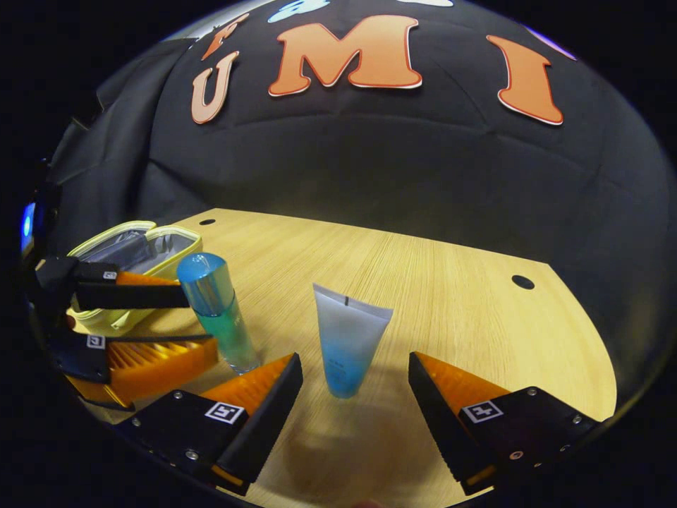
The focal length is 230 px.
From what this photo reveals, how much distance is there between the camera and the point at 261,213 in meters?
0.630

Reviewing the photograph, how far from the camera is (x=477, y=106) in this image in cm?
26.4

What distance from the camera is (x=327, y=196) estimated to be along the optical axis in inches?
20.26

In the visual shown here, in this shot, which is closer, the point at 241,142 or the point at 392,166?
the point at 392,166

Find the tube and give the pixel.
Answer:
[347,339]

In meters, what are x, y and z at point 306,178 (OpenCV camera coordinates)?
(-0.078, -0.202, 0.505)

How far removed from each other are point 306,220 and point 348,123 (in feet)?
0.950

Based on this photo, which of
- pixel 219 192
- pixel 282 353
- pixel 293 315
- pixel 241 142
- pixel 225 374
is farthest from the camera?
pixel 219 192

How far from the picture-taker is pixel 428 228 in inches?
18.22

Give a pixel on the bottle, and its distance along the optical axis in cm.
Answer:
(216, 310), 12.5 cm

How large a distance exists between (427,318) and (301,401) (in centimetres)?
18.2

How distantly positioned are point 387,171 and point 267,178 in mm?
311

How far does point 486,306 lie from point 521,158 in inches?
12.71

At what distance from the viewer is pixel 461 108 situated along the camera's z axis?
11.06 inches

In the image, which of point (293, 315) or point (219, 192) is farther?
point (219, 192)

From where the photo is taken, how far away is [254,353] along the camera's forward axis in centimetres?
17.6

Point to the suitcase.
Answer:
(132, 254)

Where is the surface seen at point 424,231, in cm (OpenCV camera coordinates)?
(19.0, -5.9, 47.0)

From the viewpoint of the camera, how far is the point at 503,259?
0.391 m

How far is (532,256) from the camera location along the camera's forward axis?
14.89 inches
